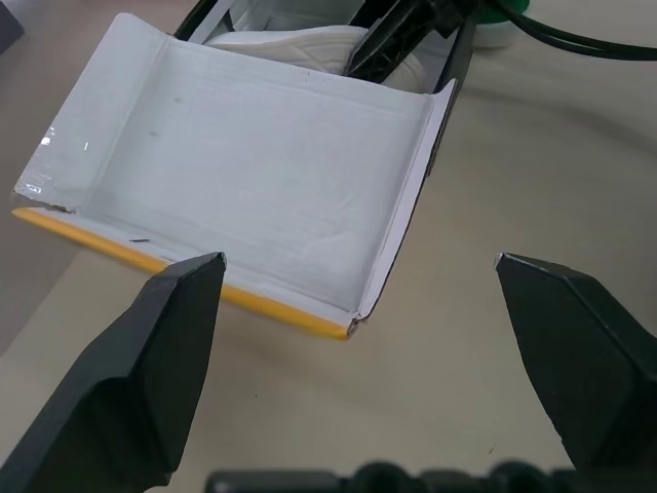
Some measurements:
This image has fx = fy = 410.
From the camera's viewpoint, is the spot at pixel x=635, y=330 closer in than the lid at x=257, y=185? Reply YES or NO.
YES
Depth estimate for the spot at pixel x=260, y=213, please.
Looks like 21.0 centimetres.
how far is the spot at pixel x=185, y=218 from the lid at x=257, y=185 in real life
roughly 4.2 centimetres
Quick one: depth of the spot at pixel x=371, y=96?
It's 22.0 centimetres away.
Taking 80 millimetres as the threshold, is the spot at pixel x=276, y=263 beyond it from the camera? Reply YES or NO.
YES
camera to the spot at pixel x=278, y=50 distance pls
The spot at pixel x=278, y=50 sits about 24.3 centimetres away.
